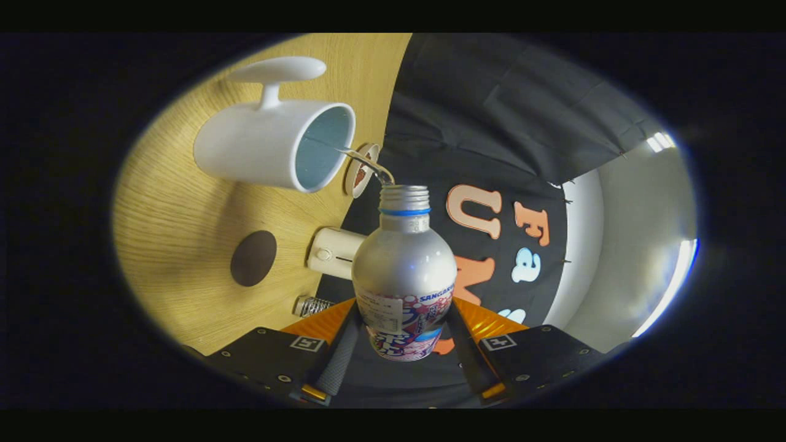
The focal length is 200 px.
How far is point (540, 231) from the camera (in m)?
0.92
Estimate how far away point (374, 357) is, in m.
0.71
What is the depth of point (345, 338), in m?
0.10
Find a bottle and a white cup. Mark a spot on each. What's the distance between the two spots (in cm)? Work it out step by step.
Bottle: pixel (405, 261), depth ≈ 10.0 cm
White cup: pixel (263, 143), depth ≈ 6.7 cm
Difference across the image ≈ 9.1 cm
Depth difference = 10.0 - 6.7 = 3.3 cm
Distance = √(difference across the image² + depth difference²) = √(9.1² + 3.3²) = 9.7 cm
